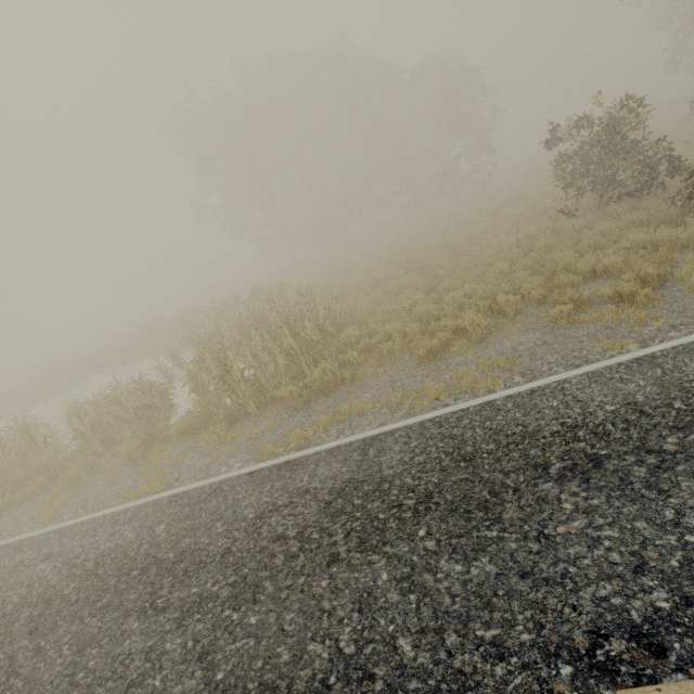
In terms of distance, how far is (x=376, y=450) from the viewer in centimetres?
524

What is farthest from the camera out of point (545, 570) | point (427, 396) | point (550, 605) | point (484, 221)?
point (484, 221)

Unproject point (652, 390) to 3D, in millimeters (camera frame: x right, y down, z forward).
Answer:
(3759, 541, 4273)

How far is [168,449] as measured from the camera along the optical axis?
27.8ft

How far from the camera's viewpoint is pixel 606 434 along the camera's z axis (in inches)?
155

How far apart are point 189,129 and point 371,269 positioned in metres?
22.3

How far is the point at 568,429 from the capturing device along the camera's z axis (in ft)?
13.8

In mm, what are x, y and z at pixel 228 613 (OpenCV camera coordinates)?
(-1252, 2807, 3658)

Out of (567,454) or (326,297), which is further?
(326,297)

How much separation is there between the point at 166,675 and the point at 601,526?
4.27 meters

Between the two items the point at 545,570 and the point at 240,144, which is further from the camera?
the point at 240,144

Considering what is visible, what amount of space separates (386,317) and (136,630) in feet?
27.9

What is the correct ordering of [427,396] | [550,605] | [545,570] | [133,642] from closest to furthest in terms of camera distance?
[550,605] < [545,570] < [133,642] < [427,396]

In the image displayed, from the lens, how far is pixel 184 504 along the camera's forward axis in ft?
19.1

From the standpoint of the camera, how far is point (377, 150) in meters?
32.0

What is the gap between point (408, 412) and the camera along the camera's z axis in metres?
6.12

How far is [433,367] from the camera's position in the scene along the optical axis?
286 inches

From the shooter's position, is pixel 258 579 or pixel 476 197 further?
pixel 476 197

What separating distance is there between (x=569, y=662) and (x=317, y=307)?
402 inches

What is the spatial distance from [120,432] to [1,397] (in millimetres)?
18549

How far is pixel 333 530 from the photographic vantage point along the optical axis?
13.5 feet
